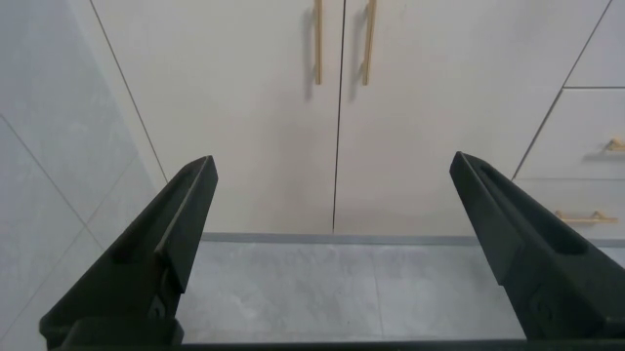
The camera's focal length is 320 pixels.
How much distance separates the camera from the double cabinet doors at (341,116) (cm)? Digits only.
58.2
Where along the depth axis is the surface at (85,172), counting from the camera (cm)? Digits only.
48.6
Tell me the distance from the viewpoint to the surface at (613,26). Measure in cm. Digits only.
46.8
Answer this for the image: the surface at (398,229) closer to the camera than the surface at (266,95)?
no
